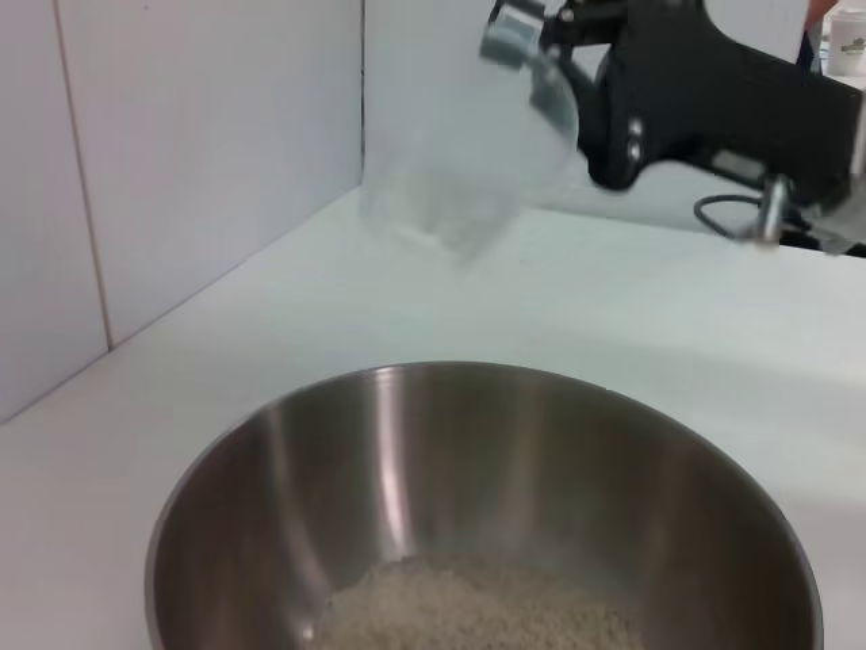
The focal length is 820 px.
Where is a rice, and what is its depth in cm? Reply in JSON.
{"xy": [472, 616], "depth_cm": 36.3}
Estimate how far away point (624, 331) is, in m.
0.609
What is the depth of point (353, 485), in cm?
37.8
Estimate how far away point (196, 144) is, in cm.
59.9
